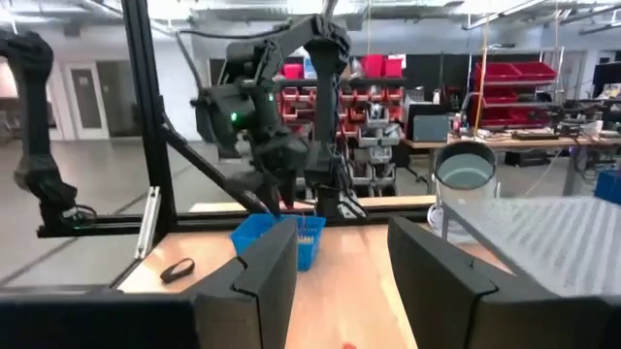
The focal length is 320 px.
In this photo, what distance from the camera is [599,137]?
7.394 feet

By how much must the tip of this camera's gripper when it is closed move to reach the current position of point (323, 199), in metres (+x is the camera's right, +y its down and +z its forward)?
(0.015, 0.033, 0.582)

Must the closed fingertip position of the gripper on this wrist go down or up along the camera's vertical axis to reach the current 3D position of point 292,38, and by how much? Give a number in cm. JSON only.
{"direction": "up", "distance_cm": 24.9}

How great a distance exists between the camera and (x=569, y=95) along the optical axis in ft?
14.659

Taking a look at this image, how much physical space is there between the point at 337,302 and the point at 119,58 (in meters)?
5.302

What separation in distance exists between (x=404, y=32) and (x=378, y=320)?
4.882 m

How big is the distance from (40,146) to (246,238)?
0.491 metres

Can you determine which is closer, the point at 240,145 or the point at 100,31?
the point at 240,145

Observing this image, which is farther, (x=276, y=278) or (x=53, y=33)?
(x=53, y=33)

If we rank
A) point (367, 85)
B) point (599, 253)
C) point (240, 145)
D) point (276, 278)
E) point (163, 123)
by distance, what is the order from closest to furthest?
1. point (276, 278)
2. point (599, 253)
3. point (240, 145)
4. point (163, 123)
5. point (367, 85)

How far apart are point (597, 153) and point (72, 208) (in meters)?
3.614

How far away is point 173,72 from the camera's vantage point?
455.2cm

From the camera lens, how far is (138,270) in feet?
1.772

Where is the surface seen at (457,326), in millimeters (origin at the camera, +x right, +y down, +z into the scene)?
(30, 31, 64)

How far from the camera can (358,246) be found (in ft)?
2.021

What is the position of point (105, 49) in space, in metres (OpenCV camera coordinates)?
(-2.975, -1.813, 4.470)

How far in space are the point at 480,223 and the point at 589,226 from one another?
0.120 m

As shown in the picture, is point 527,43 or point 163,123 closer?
point 163,123

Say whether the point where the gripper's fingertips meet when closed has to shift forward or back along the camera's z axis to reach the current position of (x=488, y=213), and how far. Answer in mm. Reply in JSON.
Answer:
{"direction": "forward", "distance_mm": 291}

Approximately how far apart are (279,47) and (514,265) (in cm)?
41.9

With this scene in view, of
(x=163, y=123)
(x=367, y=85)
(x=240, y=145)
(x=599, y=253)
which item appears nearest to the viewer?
(x=599, y=253)

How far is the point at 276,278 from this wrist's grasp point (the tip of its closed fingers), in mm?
44

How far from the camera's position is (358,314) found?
423 mm

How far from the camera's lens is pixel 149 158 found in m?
0.645

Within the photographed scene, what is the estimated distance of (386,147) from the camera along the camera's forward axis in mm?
2254

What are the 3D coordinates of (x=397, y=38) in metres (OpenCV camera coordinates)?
(1.249, -2.008, 4.558)

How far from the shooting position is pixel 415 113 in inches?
86.54
